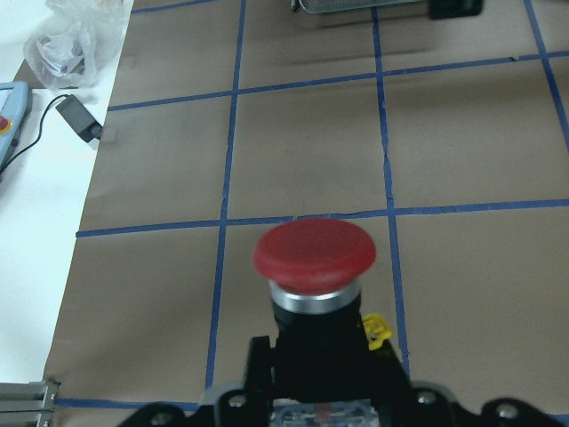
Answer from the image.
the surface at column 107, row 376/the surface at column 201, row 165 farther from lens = surface at column 201, row 165
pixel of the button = column 314, row 258
